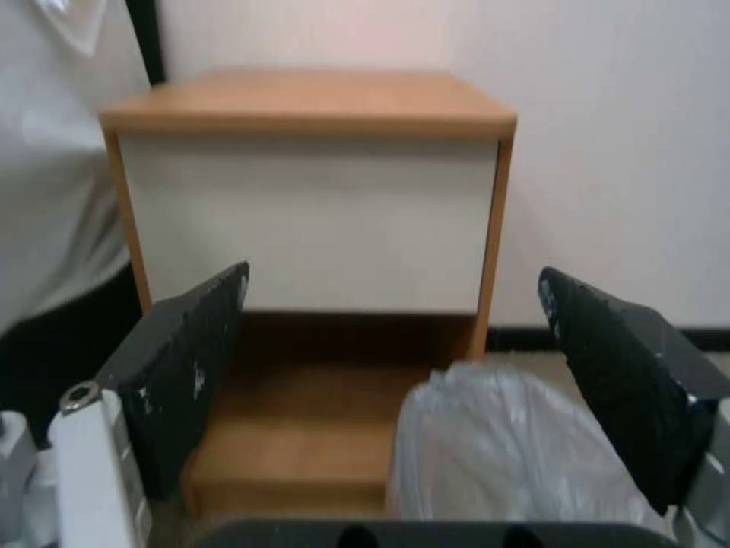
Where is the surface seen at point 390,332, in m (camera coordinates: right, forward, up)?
(0.046, 0.742, -0.090)

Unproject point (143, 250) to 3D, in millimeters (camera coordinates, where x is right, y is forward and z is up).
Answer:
(-232, 381, 17)

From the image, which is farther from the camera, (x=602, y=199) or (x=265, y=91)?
(x=602, y=199)

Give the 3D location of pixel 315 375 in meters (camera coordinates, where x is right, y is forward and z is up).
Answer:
(-0.090, 0.651, -0.135)

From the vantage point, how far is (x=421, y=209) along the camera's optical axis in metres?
0.370

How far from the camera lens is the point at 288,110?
1.079 ft

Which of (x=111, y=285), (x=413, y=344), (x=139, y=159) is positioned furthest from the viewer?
(x=413, y=344)

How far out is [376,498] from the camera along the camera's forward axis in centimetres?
52.1

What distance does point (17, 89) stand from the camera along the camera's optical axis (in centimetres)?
33.1

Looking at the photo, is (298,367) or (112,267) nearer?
(112,267)

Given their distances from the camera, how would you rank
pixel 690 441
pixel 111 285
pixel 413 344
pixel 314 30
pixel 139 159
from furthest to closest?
1. pixel 413 344
2. pixel 314 30
3. pixel 111 285
4. pixel 139 159
5. pixel 690 441

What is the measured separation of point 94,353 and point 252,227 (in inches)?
8.23

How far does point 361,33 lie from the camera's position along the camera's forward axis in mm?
605

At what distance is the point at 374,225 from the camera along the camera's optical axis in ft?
1.231

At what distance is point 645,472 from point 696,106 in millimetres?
798

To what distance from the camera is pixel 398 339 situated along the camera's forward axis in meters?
0.729

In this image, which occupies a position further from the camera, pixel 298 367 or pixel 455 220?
pixel 298 367

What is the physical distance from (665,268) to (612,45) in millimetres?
360

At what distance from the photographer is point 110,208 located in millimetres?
432

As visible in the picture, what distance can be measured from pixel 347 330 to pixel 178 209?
0.431 metres

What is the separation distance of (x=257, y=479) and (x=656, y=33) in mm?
807

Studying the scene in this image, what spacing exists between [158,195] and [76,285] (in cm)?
11.4

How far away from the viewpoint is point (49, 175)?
35.3 centimetres
